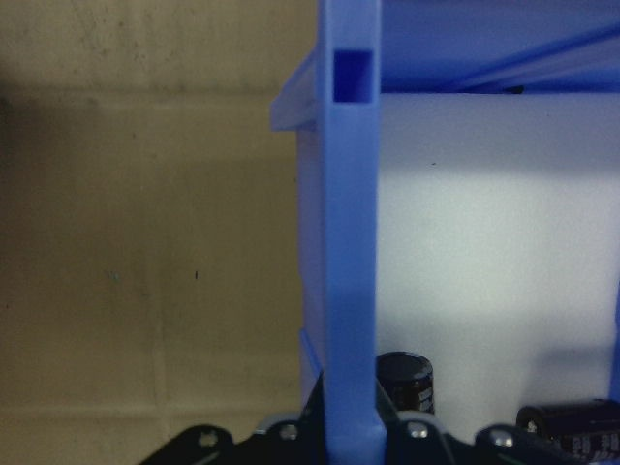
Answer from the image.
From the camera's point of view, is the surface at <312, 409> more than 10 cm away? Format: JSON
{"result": true}

